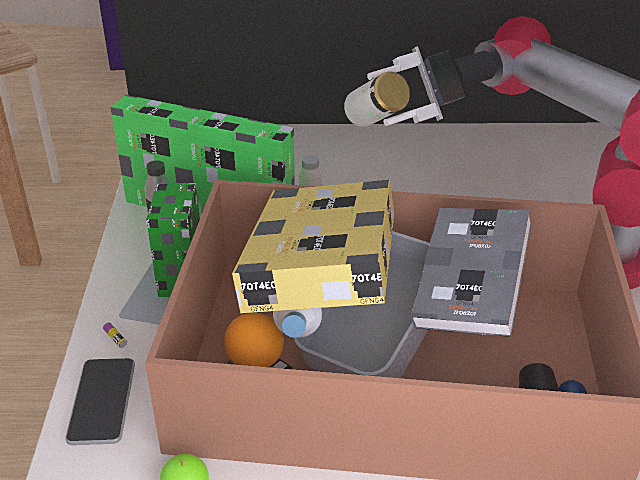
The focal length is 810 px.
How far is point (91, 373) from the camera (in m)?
1.167
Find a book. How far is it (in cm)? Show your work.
Pixel: (473, 271)
Edge pixels: (425, 260), (521, 277)
Apparent size = √((521 − 425)² + (277 − 260)²) = 97 px
True size ≈ 13.2 cm
Distance = focal length × true size / apparent size = 810 × 13.2 / 97 = 110.2 cm
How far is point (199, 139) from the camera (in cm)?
137.4
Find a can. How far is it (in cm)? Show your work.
Pixel: (377, 99)
Edge pixels: (367, 83), (387, 116)
Apparent size = √((387 − 367)² + (116 − 83)²) = 39 px
True size ≈ 6.2 cm
Distance = focal length × true size / apparent size = 810 × 6.2 / 39 = 128.8 cm
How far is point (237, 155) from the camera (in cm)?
136.5
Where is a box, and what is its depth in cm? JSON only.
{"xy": [318, 249], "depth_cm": 102.2}
